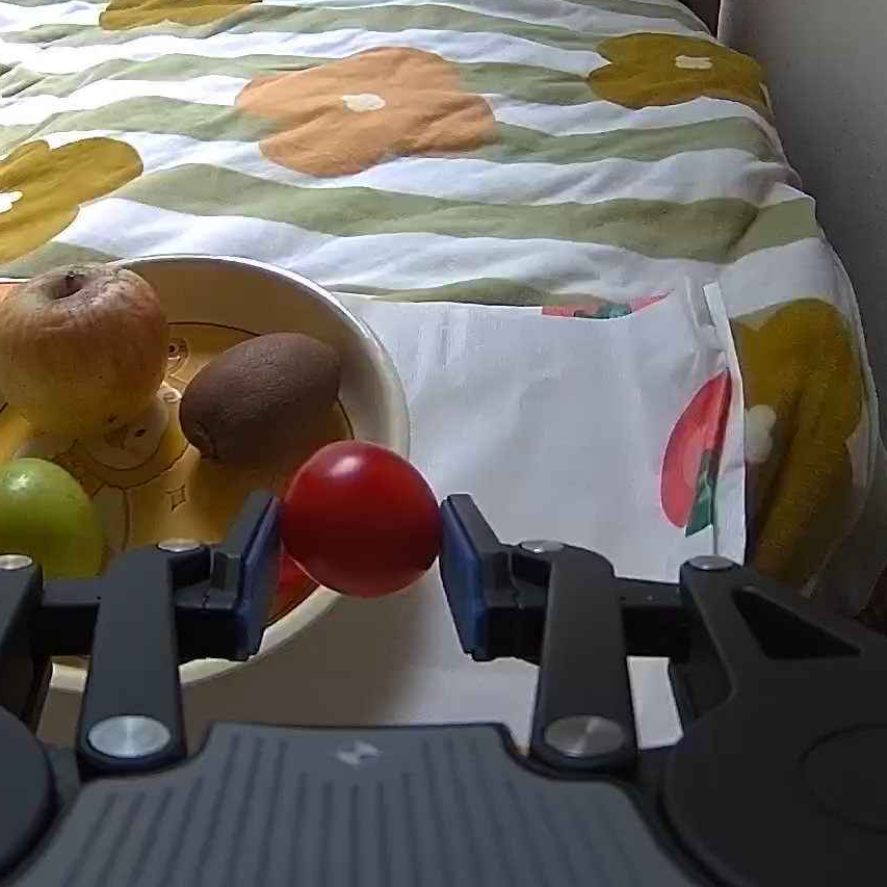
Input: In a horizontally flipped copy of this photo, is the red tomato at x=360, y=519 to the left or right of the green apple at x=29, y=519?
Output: left
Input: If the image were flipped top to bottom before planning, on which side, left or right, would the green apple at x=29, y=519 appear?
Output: left
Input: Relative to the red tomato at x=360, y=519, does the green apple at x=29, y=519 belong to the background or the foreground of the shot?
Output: the background
